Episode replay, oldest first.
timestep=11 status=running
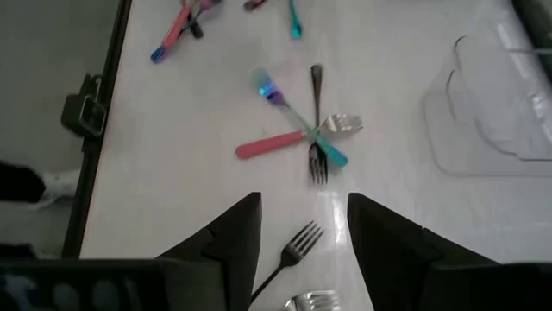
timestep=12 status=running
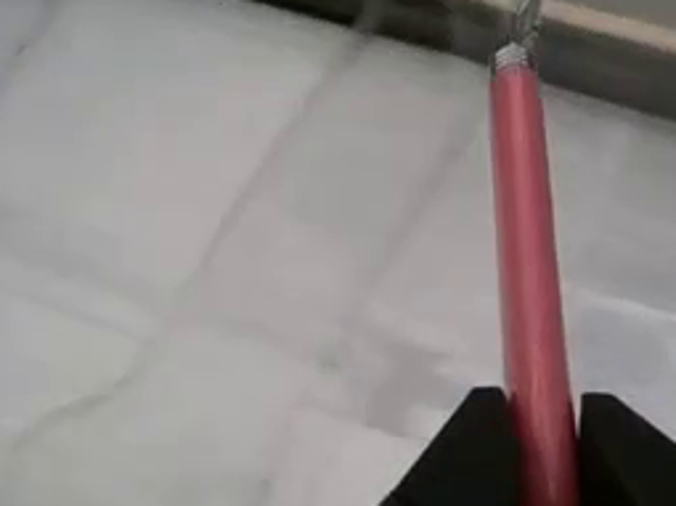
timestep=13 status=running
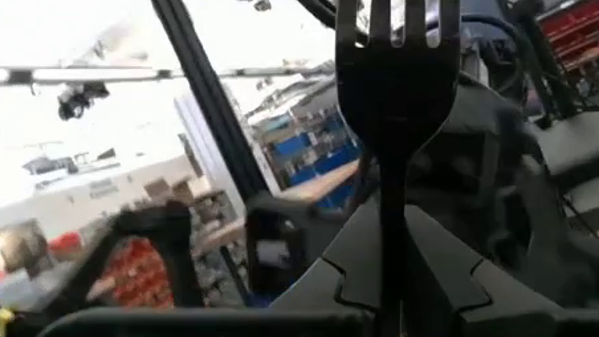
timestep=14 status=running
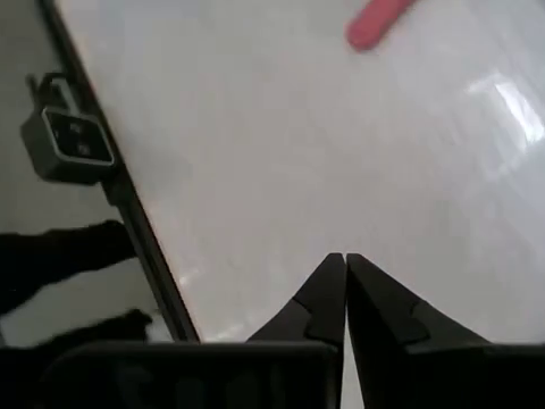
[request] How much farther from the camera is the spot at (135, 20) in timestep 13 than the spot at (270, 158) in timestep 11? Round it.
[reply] 374 centimeters
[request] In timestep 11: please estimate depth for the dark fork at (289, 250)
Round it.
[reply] 35 centimeters
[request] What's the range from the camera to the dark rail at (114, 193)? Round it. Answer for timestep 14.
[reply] 30 centimeters
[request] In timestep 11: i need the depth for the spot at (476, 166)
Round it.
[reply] 41 centimeters
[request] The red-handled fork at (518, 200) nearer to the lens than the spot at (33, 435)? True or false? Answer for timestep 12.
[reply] true
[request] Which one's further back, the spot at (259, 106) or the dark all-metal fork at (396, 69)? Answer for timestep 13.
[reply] the spot at (259, 106)
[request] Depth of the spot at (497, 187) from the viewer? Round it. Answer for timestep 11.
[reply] 40 centimeters
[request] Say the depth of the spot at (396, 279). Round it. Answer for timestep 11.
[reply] 7 centimeters
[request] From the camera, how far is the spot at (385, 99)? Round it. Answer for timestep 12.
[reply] 38 centimeters
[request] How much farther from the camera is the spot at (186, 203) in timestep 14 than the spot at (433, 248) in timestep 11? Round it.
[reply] 22 centimeters
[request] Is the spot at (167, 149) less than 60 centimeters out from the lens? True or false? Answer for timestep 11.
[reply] true
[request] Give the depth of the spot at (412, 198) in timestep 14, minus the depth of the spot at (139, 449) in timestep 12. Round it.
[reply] -12 centimeters
